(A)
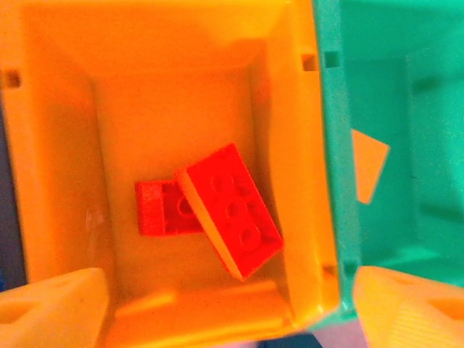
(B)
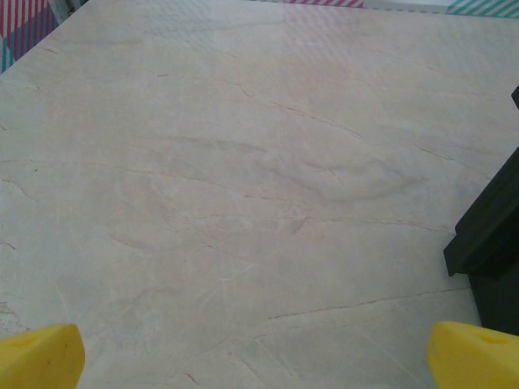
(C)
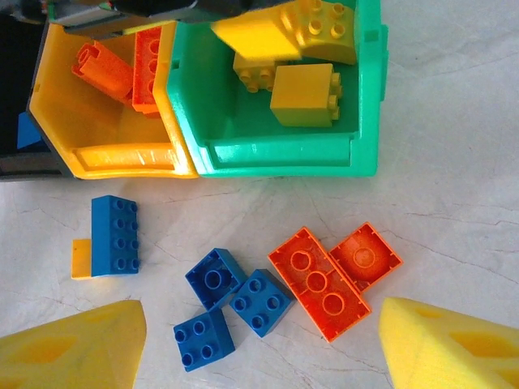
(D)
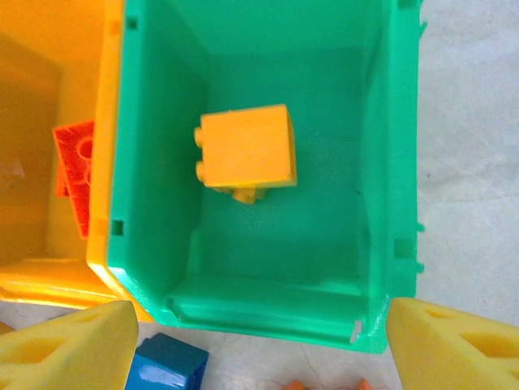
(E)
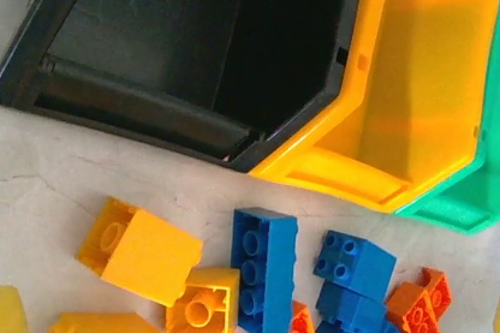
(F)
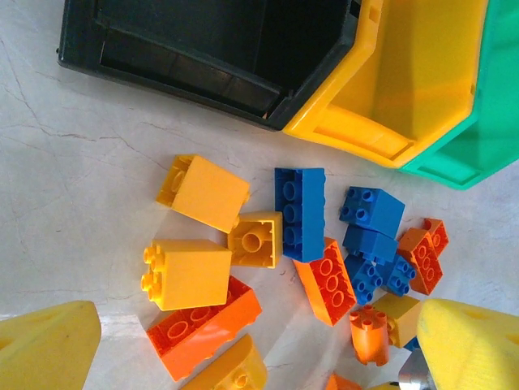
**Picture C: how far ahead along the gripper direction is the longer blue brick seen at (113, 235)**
~5.7 inches.

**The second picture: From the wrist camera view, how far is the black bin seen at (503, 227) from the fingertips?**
~3.9 inches.

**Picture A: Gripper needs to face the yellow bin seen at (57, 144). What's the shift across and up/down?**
Left: 2.8 inches, then up: 1.3 inches.

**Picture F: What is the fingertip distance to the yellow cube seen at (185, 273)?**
~3.4 inches.

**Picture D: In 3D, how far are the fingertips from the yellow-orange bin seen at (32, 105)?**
~8.7 inches.

